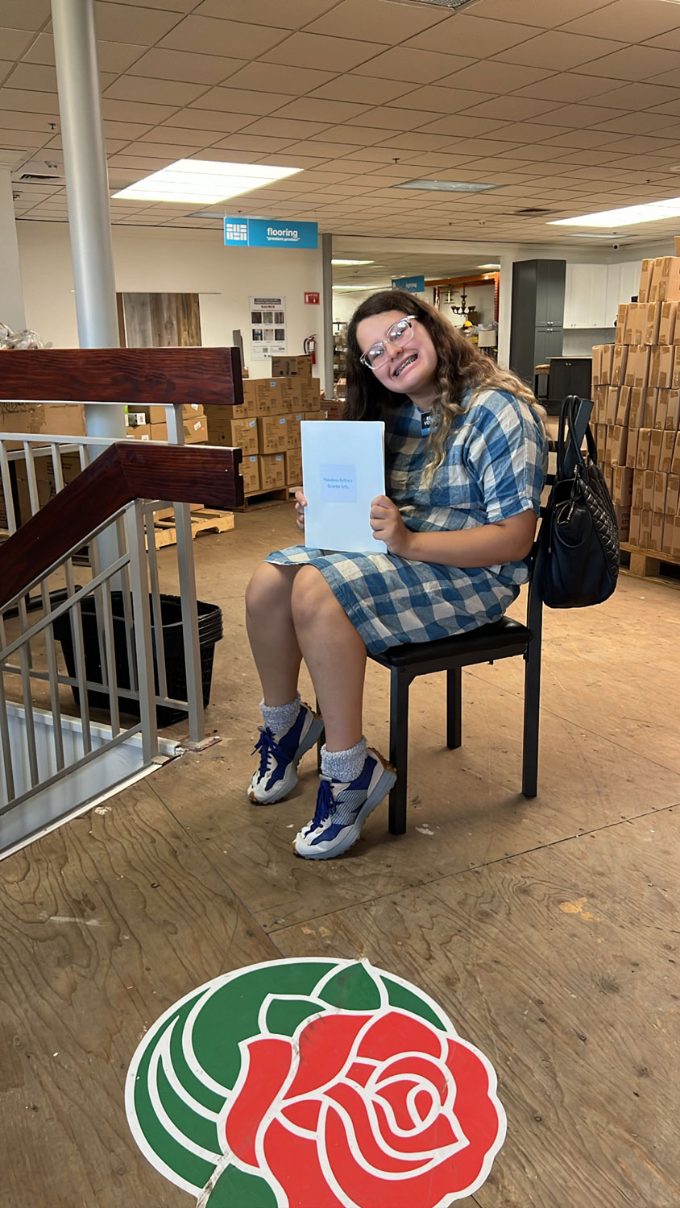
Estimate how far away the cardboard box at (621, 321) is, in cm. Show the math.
Endpoints: (621, 304), (621, 344)
Physical span ≈ 21.0 cm
Apparent span = 344 - 304 = 40 px
Focal length ≈ 890 px
Distance from the camera = focal length × physical span / apparent span = 890 × 21.0 / 40 = 467.2 cm
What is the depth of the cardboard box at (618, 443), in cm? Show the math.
Endpoints: (617, 425), (615, 465)
Physical span ≈ 21.1 cm
Apparent span = √((617 - 615)² + (465 - 425)²) = 40 px
Distance from the camera = focal length × physical span / apparent span = 890 × 21.1 / 40 = 469.5 cm
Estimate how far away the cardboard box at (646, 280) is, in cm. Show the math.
Endpoints: (648, 259), (642, 302)
Physical span ≈ 22.0 cm
Apparent span = √((648 - 642)² + (302 - 259)²) = 43 px
Distance from the camera = focal length × physical span / apparent span = 890 × 22.0 / 43 = 455.3 cm
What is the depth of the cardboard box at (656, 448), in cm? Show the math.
Endpoints: (656, 429), (651, 470)
Physical span ≈ 20.2 cm
Apparent span = √((656 - 651)² + (470 - 429)²) = 41 px
Distance from the camera = focal length × physical span / apparent span = 890 × 20.2 / 41 = 438.5 cm
